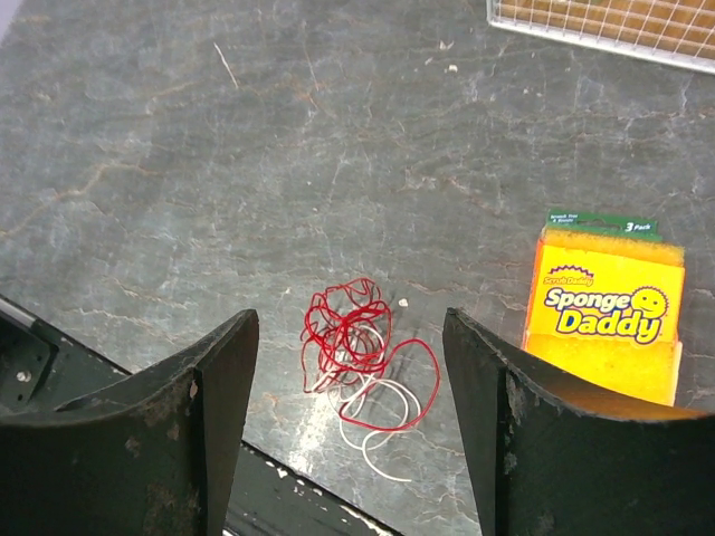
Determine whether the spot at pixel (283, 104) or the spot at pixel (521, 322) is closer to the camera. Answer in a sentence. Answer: Of the spot at pixel (283, 104) and the spot at pixel (521, 322), the shallower in depth is the spot at pixel (521, 322).
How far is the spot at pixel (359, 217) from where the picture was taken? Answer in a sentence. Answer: The camera is separated from the spot at pixel (359, 217) by 36.0 centimetres.
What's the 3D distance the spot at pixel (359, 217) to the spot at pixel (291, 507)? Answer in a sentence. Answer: Measured point to point, the spot at pixel (359, 217) and the spot at pixel (291, 507) are 23.0 centimetres apart.
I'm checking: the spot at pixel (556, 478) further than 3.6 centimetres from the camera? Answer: yes
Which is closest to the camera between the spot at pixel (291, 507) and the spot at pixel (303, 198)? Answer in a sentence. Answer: When the spot at pixel (291, 507) and the spot at pixel (303, 198) are compared by distance to the camera, the closer is the spot at pixel (291, 507).
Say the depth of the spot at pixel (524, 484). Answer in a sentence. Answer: Looking through the camera, the spot at pixel (524, 484) is about 8.1 centimetres away.
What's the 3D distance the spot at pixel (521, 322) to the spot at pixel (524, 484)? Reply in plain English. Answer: Straight-line distance, the spot at pixel (521, 322) to the spot at pixel (524, 484): 24.0 centimetres.
